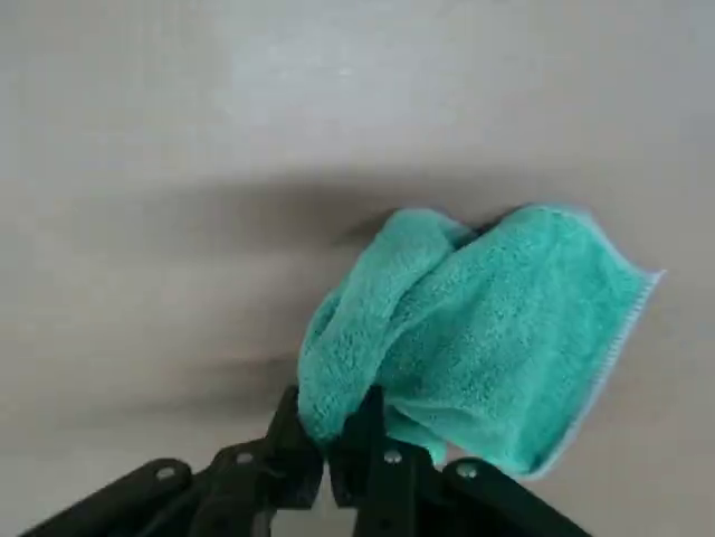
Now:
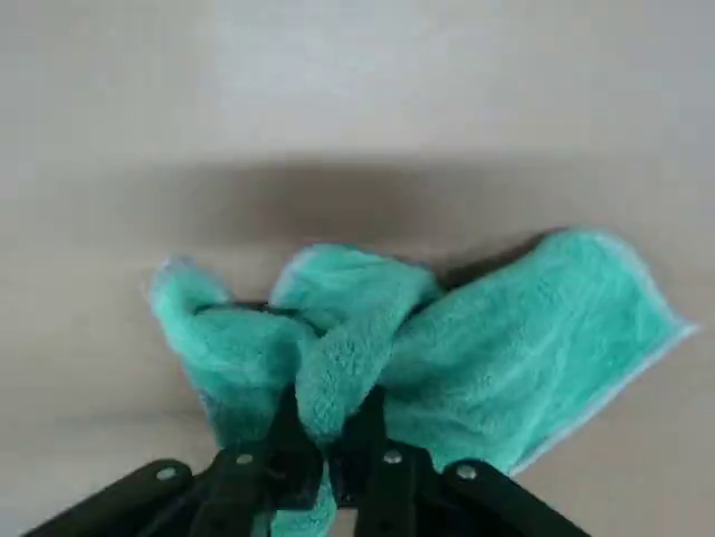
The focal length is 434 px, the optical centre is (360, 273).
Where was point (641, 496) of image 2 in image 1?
[645, 438]
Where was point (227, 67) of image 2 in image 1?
[243, 59]
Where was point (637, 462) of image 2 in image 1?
[639, 406]
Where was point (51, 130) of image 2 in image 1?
[90, 125]
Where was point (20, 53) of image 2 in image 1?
[62, 58]
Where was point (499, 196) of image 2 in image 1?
[492, 160]
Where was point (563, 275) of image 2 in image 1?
[555, 228]
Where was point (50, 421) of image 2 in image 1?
[94, 396]
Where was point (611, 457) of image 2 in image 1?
[614, 402]
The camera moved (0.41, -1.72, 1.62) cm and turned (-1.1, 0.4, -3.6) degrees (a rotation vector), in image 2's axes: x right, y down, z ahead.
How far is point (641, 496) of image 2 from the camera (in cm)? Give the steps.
Same point in image 1: (645, 438)
Lens distortion: small
Without the rotation = (645, 438) rotated by (1.1, -0.4, 3.6) degrees = (628, 445)
Parallax in y = 445 − 496 = -51 px
Pixels from centre = 445 − 273 = 172 px
Depth = (focal length × move down − pixels from centre × move ahead) ÷ parallax = (434 × (-1.72) − 172 × 1.62) ÷ (-51) = (-746.48 − 278.64) ÷ (-51) = -1025.12 ÷ (-51) = 20.1 cm
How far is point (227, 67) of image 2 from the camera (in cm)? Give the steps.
Same point in image 1: (243, 59)
Lens distortion: small
Without the rotation = (243, 59) rotated by (1.1, -0.4, 3.6) degrees = (253, 41)
Parallax in x = 253 − 227 = 26 px
Pixels from centre = 253 − 360 = -107 px
Depth = (focal length × move right − pixels from centre × move ahead) ÷ parallax = (434 × 0.41 − (-107) × 1.62) ÷ 26 = (177.94 − (-173.34)) ÷ 26 = 351.28 ÷ 26 = 13.5 cm
